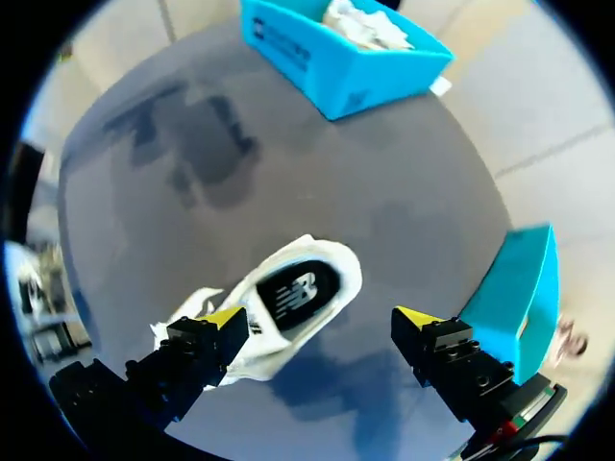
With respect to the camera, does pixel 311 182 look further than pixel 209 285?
Yes

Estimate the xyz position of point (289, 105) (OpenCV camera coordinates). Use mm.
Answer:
(-51, -214, 279)

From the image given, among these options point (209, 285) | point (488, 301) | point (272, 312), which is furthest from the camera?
point (488, 301)

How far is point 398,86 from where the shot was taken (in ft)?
0.882

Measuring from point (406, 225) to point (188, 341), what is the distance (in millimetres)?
300

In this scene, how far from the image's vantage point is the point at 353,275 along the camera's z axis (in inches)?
5.88

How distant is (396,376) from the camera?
259 mm

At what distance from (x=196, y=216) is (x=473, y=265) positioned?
1.571 ft

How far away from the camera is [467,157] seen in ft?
1.141

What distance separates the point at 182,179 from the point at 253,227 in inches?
5.34

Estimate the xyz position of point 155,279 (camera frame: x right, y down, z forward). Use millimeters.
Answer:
(-234, 62, 210)

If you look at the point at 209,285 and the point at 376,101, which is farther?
the point at 376,101

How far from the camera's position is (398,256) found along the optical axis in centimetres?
28.0

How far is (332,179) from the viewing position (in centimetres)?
27.5

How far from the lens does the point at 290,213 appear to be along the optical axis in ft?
0.848

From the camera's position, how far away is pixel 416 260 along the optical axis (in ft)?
0.937

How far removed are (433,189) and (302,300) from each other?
0.284 meters
